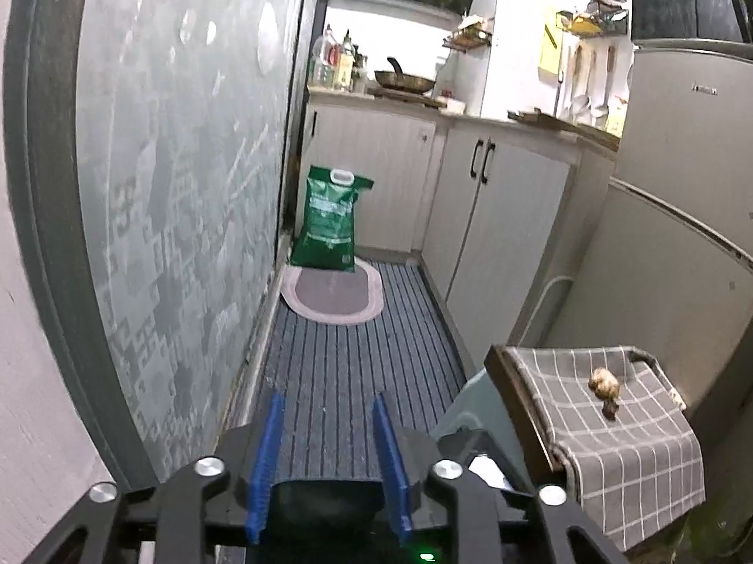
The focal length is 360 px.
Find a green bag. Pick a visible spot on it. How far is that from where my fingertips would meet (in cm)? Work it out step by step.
Where the fingertips would meet: at (324, 402), depth ~ 13.1 cm
Green bag: at (332, 220), depth ~ 143.2 cm
Forward = object depth - fingertip depth = 143.2 - 13.1 = 130.1 cm
Right of the fingertips ~ 3.0 cm
Down from the fingertips ~ -39.4 cm
Total distance = sqrt(forward**2 + right**2 + down**2) = sqrt(130.1**2 + 3.0**2 + (-39.4)**2) = 136.0 cm
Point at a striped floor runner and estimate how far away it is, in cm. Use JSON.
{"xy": [358, 378], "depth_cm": 98.1}
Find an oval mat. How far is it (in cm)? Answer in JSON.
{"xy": [332, 302], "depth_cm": 129.6}
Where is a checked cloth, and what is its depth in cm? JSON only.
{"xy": [621, 437], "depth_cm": 26.7}
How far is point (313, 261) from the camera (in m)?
1.484
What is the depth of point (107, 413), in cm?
20.2
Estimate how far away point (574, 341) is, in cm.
61.4
